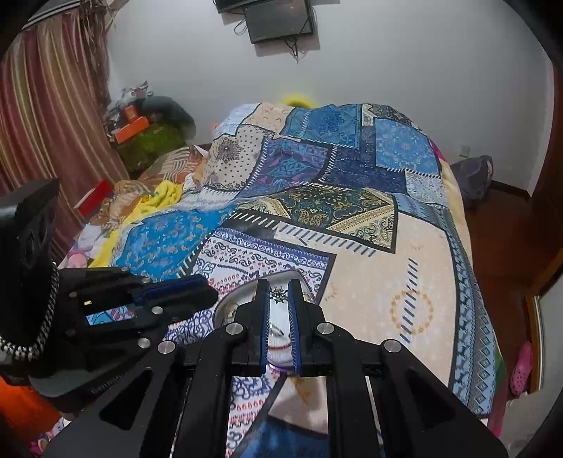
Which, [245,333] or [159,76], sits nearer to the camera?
[245,333]

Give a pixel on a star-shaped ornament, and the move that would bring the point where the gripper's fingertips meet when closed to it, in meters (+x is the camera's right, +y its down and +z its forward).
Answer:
[279,293], offset (0.004, 0.024, 0.085)

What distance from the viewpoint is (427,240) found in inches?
9.92

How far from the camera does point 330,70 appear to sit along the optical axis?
3.388 feet

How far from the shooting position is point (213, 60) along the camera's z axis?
1.157m

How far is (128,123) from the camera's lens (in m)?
1.193

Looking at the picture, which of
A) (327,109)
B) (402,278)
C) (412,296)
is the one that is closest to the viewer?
(412,296)

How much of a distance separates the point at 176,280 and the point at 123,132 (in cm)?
166.6

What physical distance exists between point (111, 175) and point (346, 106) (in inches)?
73.39

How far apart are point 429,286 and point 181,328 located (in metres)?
0.294

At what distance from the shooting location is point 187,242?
0.329 meters

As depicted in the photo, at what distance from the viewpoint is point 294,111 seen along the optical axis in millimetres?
699

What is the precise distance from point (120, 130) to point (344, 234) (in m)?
1.694

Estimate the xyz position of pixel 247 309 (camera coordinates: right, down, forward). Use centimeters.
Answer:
(-1.2, 3.5, 9.4)

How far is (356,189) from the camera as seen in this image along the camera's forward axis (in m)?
0.353

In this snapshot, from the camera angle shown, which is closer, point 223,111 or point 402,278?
point 402,278

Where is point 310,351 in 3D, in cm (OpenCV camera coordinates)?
(1.3, 4.3, 7.0)

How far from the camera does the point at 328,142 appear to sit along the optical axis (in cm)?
60.8
